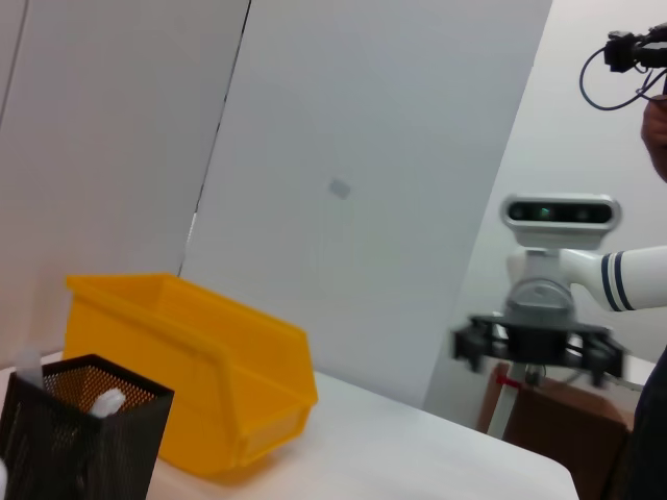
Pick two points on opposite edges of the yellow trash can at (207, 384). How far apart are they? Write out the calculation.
Real size ~ 23.6 cm
Endpoints: (68, 326), (303, 425)
Apparent size = sqrt((303 - 68)**2 + (425 - 326)**2) = 255 px
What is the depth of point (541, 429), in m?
2.451
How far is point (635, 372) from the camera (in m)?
2.120
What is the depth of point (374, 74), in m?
0.897
